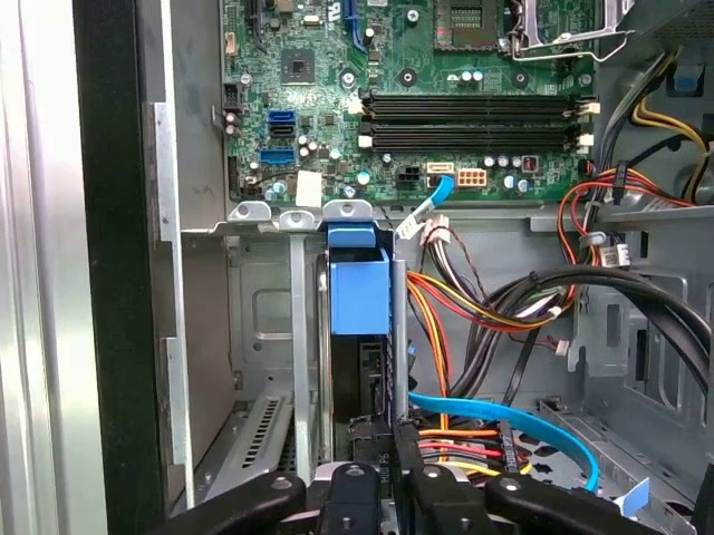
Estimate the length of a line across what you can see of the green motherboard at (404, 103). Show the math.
Physical size ≈ 22.5 cm
Opposite edges: (223, 103), (572, 103)
Size in pixels = 572 − 223 = 349 px
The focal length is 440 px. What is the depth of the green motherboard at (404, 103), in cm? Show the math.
Depth = focal length × physical size ÷ size in pixels = 440 × 22.5 ÷ 349 = 28.4 cm
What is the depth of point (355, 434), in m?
0.157
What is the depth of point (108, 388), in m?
0.140
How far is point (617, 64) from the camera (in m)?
0.297
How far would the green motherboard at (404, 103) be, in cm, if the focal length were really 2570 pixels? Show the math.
Depth = focal length × physical size ÷ size in pixels = 2570 × 22.5 ÷ 349 = 165.7 cm
